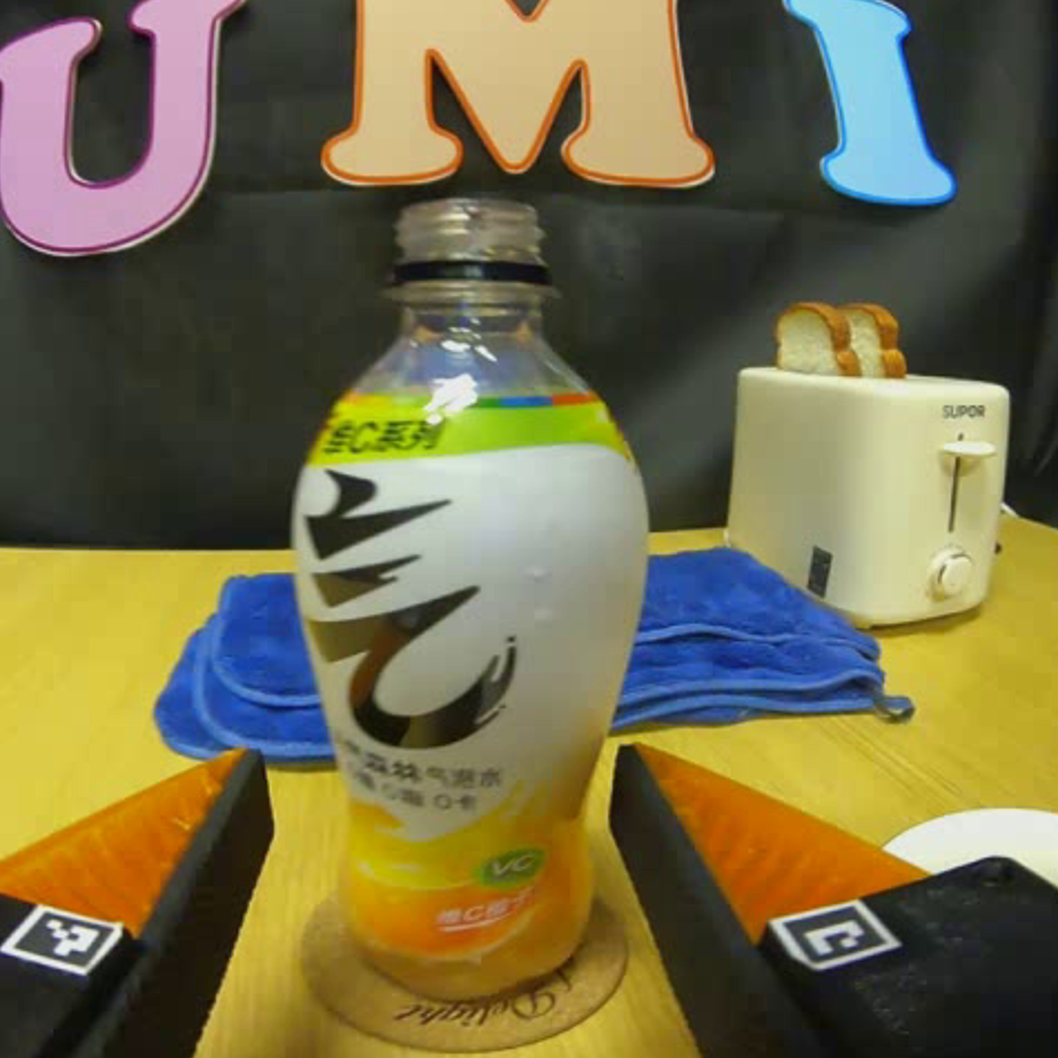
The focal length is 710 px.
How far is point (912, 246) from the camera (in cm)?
58.9
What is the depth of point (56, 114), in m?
0.517
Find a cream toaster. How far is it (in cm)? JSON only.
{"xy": [867, 491], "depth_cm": 33.6}
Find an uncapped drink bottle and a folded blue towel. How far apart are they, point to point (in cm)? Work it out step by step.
Uncapped drink bottle: pixel (471, 575), depth ≈ 9.7 cm
Folded blue towel: pixel (740, 644), depth ≈ 29.2 cm
Difference across the image ≈ 15.0 cm
Depth difference = 29.2 − 9.7 = 19.5 cm
Distance = √(difference across the image² + depth difference²) = √(15.0² + 19.5²) = 24.6 cm
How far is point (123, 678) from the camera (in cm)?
32.0
